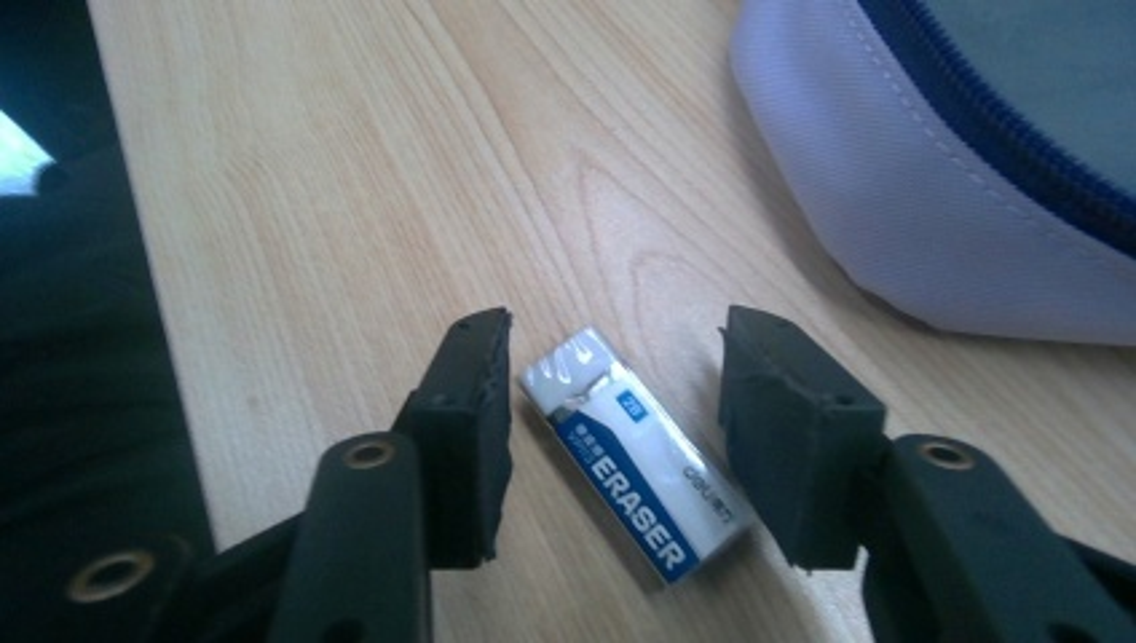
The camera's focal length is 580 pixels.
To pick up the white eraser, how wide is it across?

0.017 m

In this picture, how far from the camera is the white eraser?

0.097 m

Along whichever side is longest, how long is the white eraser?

0.043 m

